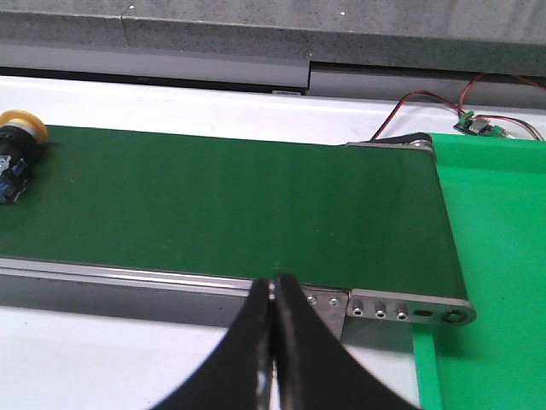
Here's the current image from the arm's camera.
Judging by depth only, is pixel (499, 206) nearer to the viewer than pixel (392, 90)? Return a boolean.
True

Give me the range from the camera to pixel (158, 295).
12.4 inches.

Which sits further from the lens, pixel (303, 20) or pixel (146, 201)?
Pixel (303, 20).

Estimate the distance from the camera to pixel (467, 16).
20.0 inches.

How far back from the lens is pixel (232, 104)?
21.2 inches.

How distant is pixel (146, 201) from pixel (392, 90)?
14.1 inches.

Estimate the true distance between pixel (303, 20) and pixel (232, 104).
5.2 inches.

